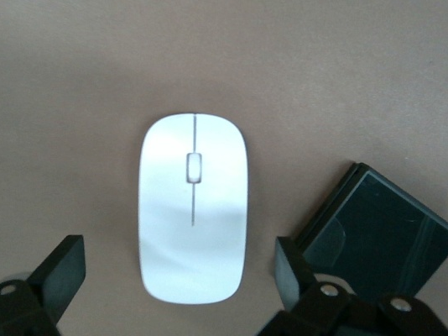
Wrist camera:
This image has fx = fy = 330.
the mouse maximum length: 9.9 cm
the mouse width across: 5.4 cm
range to the mouse: 15.9 cm
